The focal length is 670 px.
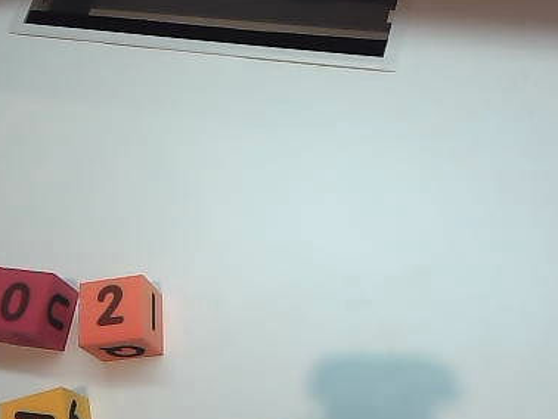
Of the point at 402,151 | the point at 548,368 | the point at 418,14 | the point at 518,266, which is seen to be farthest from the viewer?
the point at 418,14

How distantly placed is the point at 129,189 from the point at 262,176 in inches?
4.73

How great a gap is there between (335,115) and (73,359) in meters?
0.303

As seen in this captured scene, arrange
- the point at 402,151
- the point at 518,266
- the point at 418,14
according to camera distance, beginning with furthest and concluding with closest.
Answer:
the point at 418,14
the point at 402,151
the point at 518,266

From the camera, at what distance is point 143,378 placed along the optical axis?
1.687 ft

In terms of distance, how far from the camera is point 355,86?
1.985 feet

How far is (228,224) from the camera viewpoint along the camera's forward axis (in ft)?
1.847

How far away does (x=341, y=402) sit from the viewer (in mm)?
487

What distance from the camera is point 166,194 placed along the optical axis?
0.585 m

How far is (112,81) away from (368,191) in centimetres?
27.3

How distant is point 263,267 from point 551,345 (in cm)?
21.7

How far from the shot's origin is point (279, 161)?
0.583 metres

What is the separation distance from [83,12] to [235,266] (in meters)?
0.334

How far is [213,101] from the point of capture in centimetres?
62.1

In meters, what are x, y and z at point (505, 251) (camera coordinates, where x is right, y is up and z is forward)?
(0.170, -0.032, 0.521)

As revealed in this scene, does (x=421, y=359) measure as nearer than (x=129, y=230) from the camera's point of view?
Yes

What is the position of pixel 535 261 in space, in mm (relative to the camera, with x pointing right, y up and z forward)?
(189, -39, 514)

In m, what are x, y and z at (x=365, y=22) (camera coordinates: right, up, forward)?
(0.078, 0.170, 0.634)

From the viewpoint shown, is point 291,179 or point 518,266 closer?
point 518,266

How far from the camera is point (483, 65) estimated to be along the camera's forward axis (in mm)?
595

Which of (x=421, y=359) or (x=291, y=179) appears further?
(x=291, y=179)

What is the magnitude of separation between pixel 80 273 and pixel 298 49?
0.285 meters

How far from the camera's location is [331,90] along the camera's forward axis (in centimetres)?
60.7
